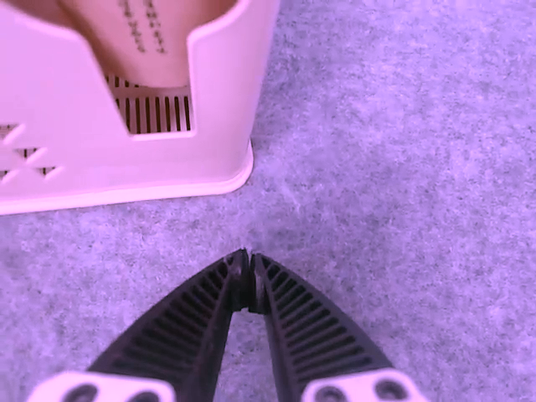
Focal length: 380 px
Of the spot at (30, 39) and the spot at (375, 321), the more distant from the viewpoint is the spot at (375, 321).
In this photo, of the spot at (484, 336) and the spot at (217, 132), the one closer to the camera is the spot at (217, 132).
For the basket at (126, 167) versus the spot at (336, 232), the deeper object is the spot at (336, 232).
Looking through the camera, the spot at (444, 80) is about 21.9cm away.
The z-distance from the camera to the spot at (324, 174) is 19.1cm.
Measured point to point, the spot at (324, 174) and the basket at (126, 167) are 9.4cm apart.
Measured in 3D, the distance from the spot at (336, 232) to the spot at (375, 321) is 4.3cm.
